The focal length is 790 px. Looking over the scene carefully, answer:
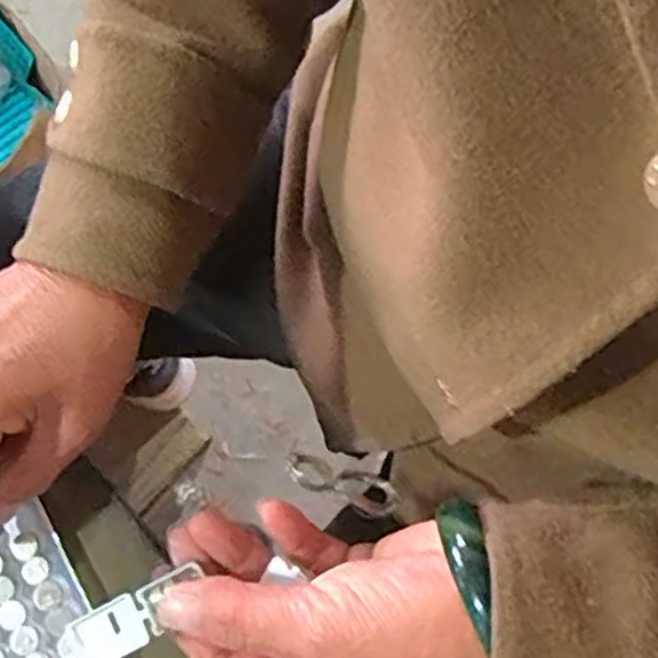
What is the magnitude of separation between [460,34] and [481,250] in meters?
0.055

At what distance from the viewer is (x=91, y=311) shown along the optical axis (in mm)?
291

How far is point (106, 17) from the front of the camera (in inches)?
11.72

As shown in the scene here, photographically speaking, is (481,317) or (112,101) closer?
(481,317)

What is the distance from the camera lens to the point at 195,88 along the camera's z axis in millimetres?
300

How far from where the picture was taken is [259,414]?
1.060m

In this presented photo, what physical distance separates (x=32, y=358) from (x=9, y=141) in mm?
727

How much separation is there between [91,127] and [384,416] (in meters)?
0.202

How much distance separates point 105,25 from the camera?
294 mm

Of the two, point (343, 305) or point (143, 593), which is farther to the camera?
point (343, 305)

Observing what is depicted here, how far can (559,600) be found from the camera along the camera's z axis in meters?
0.244

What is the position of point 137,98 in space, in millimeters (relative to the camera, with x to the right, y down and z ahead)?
(-73, -87, 291)

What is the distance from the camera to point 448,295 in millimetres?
224

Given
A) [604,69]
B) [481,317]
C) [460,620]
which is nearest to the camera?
[604,69]

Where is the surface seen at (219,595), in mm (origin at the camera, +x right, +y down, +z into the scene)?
(-38, 92, 273)

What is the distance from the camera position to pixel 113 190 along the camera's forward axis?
0.295 metres

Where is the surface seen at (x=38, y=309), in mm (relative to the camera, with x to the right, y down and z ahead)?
(-108, -7, 285)

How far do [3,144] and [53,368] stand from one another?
0.726 meters

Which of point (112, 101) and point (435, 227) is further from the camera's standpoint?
point (112, 101)

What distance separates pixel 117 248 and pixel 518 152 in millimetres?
157

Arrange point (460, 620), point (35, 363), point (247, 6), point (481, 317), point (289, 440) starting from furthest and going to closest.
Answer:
point (289, 440) > point (247, 6) > point (35, 363) > point (460, 620) > point (481, 317)

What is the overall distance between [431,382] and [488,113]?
10.4 cm

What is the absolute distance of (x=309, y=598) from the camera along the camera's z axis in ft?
0.861
